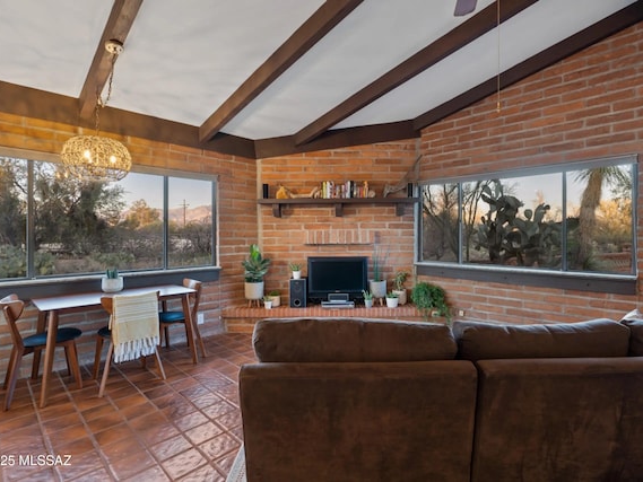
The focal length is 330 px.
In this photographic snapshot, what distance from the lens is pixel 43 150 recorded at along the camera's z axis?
123 inches

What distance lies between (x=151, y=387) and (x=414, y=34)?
3.65m

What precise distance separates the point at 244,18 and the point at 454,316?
3.74 m

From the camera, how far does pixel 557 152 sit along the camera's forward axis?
127 inches

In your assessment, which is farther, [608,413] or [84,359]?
[84,359]

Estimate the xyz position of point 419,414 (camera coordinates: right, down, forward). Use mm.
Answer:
(408, 717, 1345)

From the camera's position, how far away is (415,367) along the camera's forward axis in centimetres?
135

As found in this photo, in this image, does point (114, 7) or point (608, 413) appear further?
point (114, 7)

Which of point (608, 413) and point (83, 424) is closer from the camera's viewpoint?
point (608, 413)

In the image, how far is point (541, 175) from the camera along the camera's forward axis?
3.41 m

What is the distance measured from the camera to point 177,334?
3980 millimetres

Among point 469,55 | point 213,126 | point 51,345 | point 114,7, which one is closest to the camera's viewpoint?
point 114,7

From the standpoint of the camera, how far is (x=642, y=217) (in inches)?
109

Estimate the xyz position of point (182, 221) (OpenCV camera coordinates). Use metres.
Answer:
(-1.68, -0.23, 4.10)

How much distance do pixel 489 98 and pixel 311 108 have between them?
6.78ft

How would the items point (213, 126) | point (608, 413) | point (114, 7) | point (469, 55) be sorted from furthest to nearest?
1. point (213, 126)
2. point (469, 55)
3. point (114, 7)
4. point (608, 413)

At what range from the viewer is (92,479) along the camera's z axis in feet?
5.84

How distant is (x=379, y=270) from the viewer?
4411mm

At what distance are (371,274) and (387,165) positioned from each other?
1502 millimetres

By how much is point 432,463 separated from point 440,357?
0.44m

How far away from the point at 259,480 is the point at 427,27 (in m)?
3.22

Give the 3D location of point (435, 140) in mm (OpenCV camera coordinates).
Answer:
(1484, -1302, 4211)

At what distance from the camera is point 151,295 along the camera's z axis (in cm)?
289
